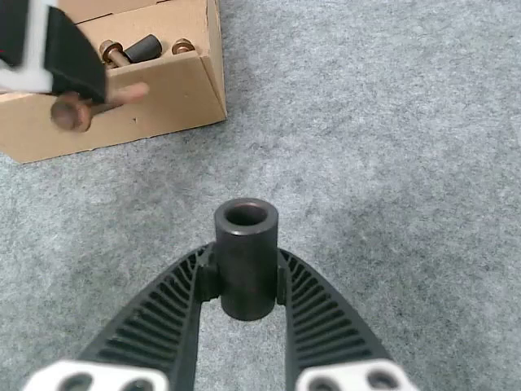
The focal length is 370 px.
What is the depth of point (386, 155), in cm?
25.8
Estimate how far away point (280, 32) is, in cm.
34.0
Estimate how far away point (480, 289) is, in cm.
20.7
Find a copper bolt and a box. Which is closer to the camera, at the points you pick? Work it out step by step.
Copper bolt: pixel (183, 45), depth ≈ 32.9 cm
Box: pixel (185, 99), depth ≈ 27.1 cm
Compare the depths: 27.1 < 32.9
Closer: box
